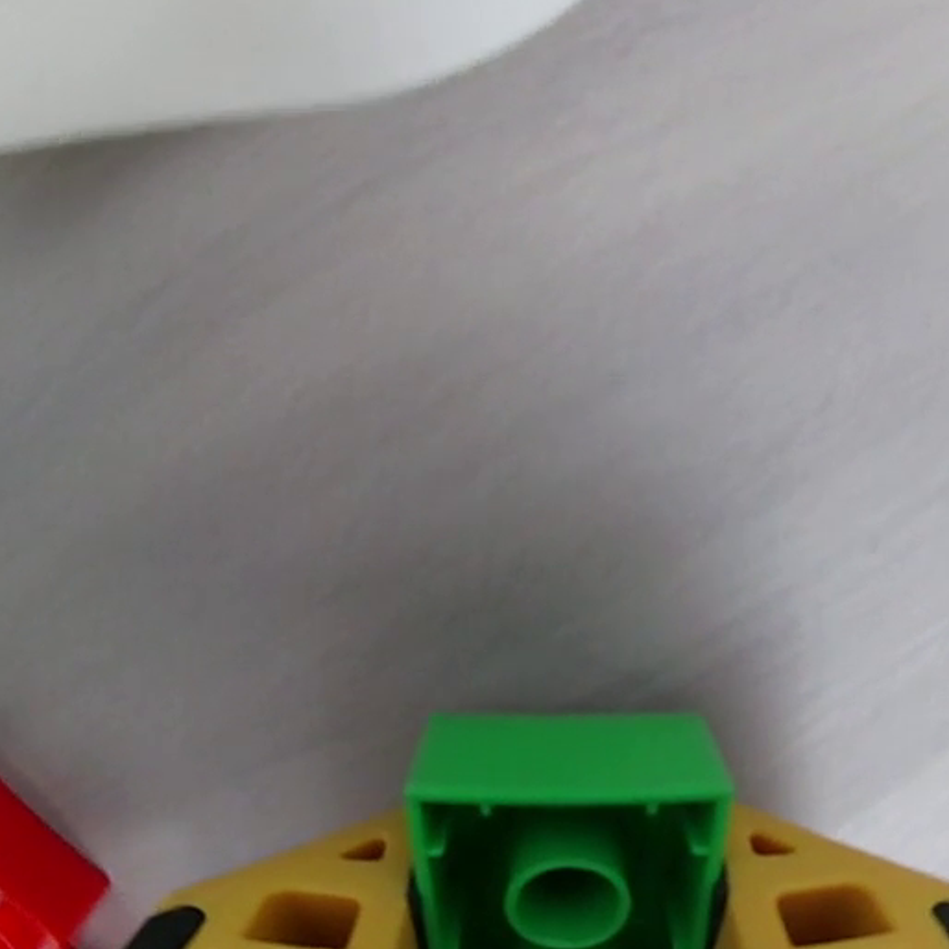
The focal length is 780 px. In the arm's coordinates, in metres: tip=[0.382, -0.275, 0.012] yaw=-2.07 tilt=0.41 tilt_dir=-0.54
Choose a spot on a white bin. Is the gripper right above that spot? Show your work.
White bin: at (150, 24)
Going straight down, the gripper lands at: (559, 859)
Offset right in the image ≈ -0.041 m
Offset up in the image ≈ 0.095 m
Image right, in the arm's axes = (cos(yaw), sin(yaw)) = (cos(-2.07), sin(-2.07)) = (-0.479, -0.878)
Image up, in the arm's axes = (-sin(yaw), cos(yaw)) = (0.878, -0.479)
Move = offset right · image right + offset up · image up = -0.041 · (-0.479, -0.878) + 0.095 · (0.878, -0.479) = (0.103, -0.010) m
New position = tip + move = (0.382, -0.275) + (0.103, -0.010) = (0.485, -0.285) m
Distance to move = √(0.103² + (-0.010)²) = 0.103 m
Lined up (within 0.02 m)? 0.103 ≥ 0.02, so no
